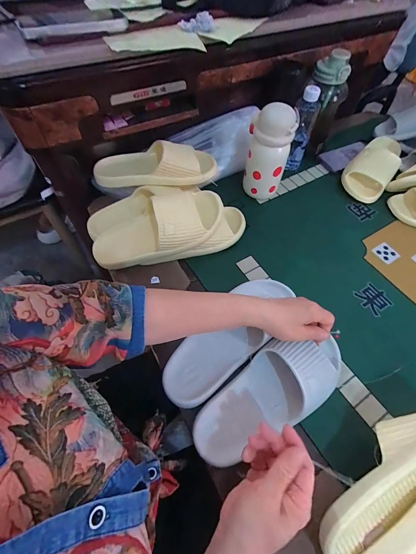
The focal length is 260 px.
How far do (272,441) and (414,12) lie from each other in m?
1.544

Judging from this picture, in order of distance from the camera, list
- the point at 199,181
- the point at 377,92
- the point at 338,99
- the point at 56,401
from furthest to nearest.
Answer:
1. the point at 377,92
2. the point at 338,99
3. the point at 199,181
4. the point at 56,401

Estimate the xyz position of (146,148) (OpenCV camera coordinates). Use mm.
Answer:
(-139, -291, 582)

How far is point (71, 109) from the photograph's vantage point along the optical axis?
435 millimetres

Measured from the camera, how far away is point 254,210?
63.2 centimetres

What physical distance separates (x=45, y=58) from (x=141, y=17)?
0.222 metres

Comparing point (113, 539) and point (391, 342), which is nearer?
point (113, 539)

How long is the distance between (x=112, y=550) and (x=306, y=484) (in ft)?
0.581

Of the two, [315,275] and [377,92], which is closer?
[315,275]

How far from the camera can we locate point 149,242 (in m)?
0.468

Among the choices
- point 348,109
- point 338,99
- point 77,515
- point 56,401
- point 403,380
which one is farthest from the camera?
point 348,109

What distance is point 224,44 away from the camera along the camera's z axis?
1.606 ft

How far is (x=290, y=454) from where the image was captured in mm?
262

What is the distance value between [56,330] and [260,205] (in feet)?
1.725

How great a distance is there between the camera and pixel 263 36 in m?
0.518

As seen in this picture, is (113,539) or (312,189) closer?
(113,539)

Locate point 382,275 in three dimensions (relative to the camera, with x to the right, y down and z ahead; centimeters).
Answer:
(35.5, -0.4, 52.6)

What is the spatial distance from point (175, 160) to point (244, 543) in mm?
561

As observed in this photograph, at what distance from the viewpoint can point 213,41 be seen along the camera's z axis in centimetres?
47.6

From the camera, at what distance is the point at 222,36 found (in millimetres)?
474

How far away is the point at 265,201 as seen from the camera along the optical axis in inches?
24.77

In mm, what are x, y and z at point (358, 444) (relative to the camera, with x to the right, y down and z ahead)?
(210, 235, 360)

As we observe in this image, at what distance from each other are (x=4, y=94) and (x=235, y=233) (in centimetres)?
42.8
